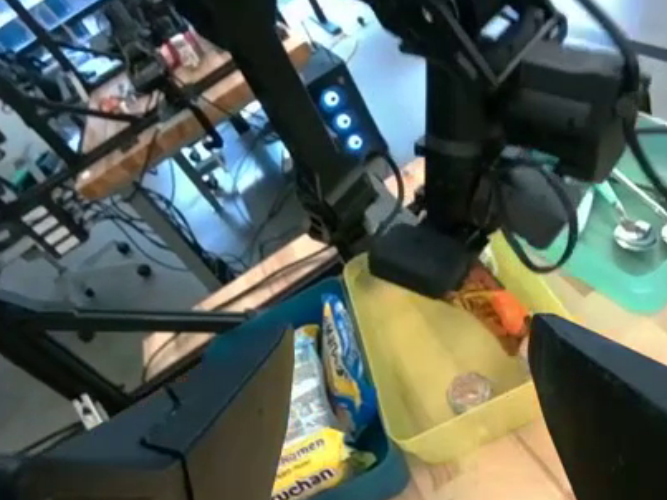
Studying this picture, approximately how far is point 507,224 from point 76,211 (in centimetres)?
161.1

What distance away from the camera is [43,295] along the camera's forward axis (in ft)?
10.03

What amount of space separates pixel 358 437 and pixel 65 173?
145.3 cm

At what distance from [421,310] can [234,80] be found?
3.743ft

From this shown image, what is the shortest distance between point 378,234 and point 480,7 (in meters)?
0.39

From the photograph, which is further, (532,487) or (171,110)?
(171,110)

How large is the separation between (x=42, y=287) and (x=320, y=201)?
3.03m

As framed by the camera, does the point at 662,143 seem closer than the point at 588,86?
No

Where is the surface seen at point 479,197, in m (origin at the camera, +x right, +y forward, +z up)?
(0.102, 0.369, 0.036)

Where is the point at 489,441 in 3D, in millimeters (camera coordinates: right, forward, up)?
(141, 476, -173)

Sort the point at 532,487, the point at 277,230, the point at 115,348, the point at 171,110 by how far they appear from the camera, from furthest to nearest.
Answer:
the point at 277,230, the point at 115,348, the point at 171,110, the point at 532,487

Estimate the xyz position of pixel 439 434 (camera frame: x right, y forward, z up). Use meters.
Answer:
(0.090, 0.447, -0.156)

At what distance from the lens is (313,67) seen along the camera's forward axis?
92.88 inches

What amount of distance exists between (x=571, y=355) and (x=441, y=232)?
31.0 centimetres

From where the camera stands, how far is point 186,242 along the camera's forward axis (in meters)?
1.77

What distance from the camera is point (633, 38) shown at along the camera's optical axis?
2.31 m

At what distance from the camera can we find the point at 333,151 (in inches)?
22.62

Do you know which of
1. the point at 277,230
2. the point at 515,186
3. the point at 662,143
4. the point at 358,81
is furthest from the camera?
the point at 358,81

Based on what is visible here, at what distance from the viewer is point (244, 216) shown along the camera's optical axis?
8.400 ft

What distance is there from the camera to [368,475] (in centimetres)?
44.7

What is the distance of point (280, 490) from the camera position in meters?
0.43

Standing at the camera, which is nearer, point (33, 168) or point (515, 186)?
point (515, 186)

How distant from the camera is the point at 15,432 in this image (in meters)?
2.43
